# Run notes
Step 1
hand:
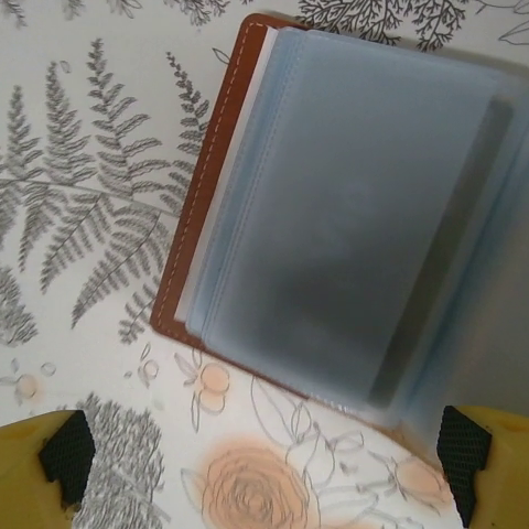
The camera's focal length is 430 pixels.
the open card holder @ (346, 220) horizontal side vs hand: right
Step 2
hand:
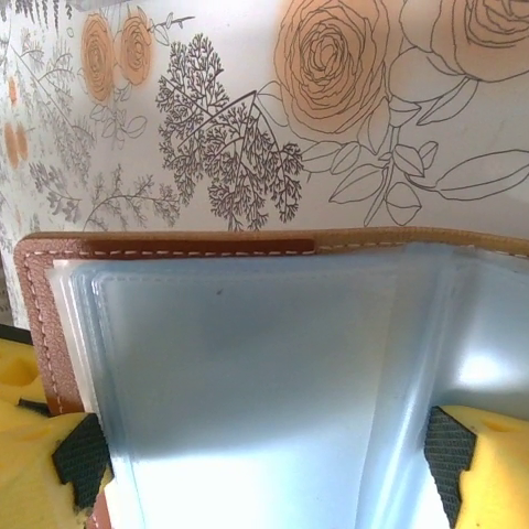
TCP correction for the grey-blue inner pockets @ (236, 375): left by 0.6 cm, then up by 1.5 cm
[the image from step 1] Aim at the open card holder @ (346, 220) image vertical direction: up
